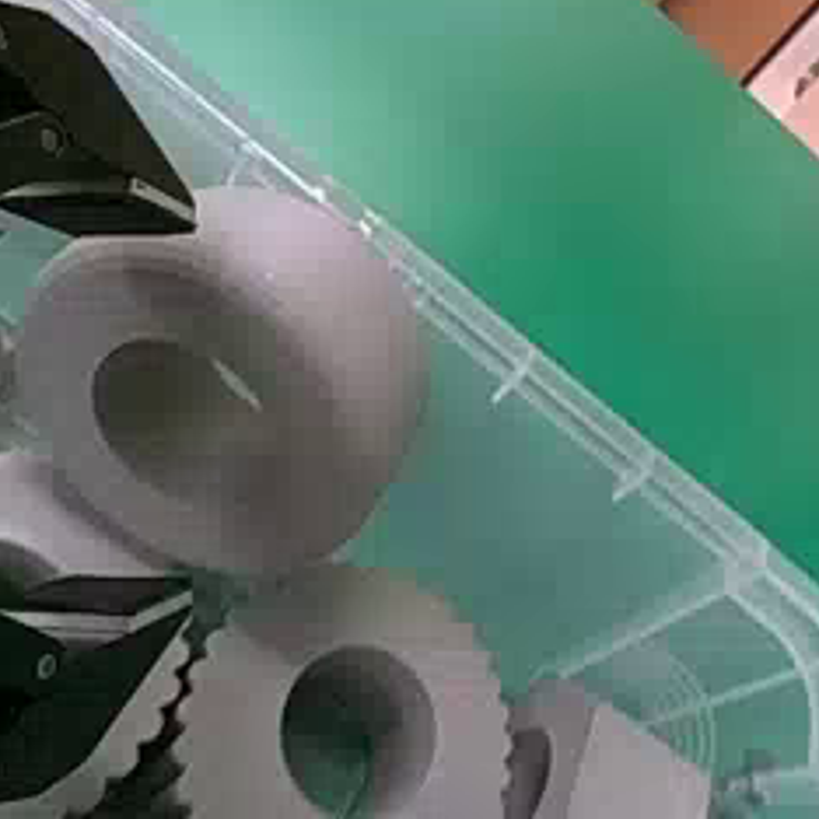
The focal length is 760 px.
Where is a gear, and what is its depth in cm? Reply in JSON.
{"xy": [348, 645], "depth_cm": 23.4}
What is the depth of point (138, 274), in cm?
17.1
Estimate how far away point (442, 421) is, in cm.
23.6
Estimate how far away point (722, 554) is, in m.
0.24
